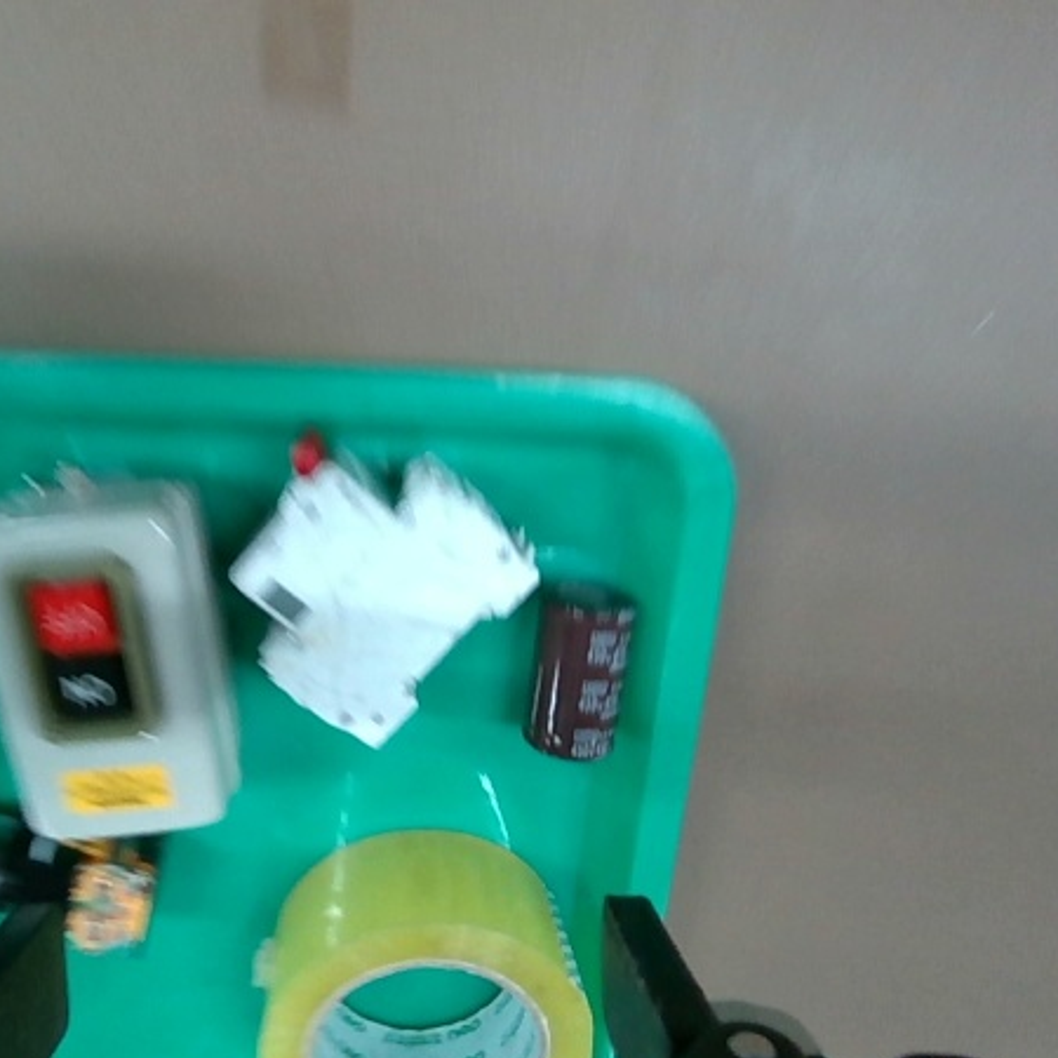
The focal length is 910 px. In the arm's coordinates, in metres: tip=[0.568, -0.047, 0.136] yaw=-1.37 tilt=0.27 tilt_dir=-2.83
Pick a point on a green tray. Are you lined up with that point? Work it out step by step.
Green tray: pixel (614, 476)
Spot straight below the gripper: (347, 661)
Error right in the image ≈ 0.083 m
Error up in the image ≈ 0.045 m
Image right, in the arm's axes = (cos(yaw), sin(yaw)) = (cos(-1.37), sin(-1.37)) = (0.199, -0.980)
Image up, in the arm's axes = (-sin(yaw), cos(yaw)) = (0.980, 0.199)
Move = error right * image right + error up * image up = 0.083 * (0.199, -0.980) + 0.045 * (0.980, 0.199) = (0.061, -0.072) m
Target = tip + move = (0.568, -0.047) + (0.061, -0.072) = (0.629, -0.119) m
Length of the move = sqrt(0.061^2 + (-0.072)^2) = 0.094 m
Lined up (within 0.02 m)? 0.094 >= 0.02, so no
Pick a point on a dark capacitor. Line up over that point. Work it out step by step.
Dark capacitor: pixel (584, 617)
Spot straight below the gripper: (347, 661)
Error right in the image ≈ 0.070 m
Error up in the image ≈ 0.008 m
Image right, in the arm's axes = (cos(yaw), sin(yaw)) = (cos(-1.37), sin(-1.37)) = (0.199, -0.980)
Image up, in the arm's axes = (-sin(yaw), cos(yaw)) = (0.980, 0.199)
Move = error right * image right + error up * image up = 0.070 * (0.199, -0.980) + 0.008 * (0.980, 0.199) = (0.022, -0.067) m
Target = tip + move = (0.568, -0.047) + (0.022, -0.067) = (0.590, -0.114) m
Length of the move = sqrt(0.022^2 + (-0.067)^2) = 0.071 m
Lined up before the move (within 0.02 m)? 0.071 >= 0.02, so no
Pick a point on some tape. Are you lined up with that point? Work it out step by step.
Tape: pixel (417, 904)
Spot straight below the gripper: (347, 661)
Error right in the image ≈ 0.019 m
Error up in the image ≈ -0.084 m
Image right, in the arm's axes = (cos(yaw), sin(yaw)) = (cos(-1.37), sin(-1.37)) = (0.199, -0.980)
Image up, in the arm's axes = (-sin(yaw), cos(yaw)) = (0.980, 0.199)
Move = error right * image right + error up * image up = 0.019 * (0.199, -0.980) + (-0.084) * (0.980, 0.199) = (-0.079, -0.035) m
Target = tip + move = (0.568, -0.047) + (-0.079, -0.035) = (0.489, -0.082) m
Length of the move = sqrt((-0.079)^2 + (-0.035)^2) = 0.086 m
Lined up (within 0.02 m)? 0.086 >= 0.02, so no
